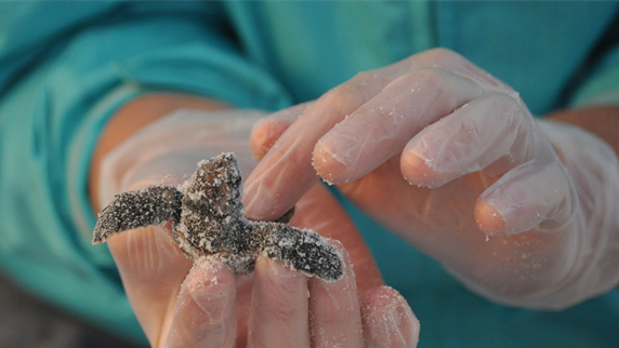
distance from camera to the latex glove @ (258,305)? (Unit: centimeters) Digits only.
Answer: 20.4
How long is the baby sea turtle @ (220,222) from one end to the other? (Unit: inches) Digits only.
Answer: 3.0
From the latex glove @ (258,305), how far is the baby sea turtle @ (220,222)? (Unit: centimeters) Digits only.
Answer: 3.0
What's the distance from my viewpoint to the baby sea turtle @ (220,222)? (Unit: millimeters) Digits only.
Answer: 203
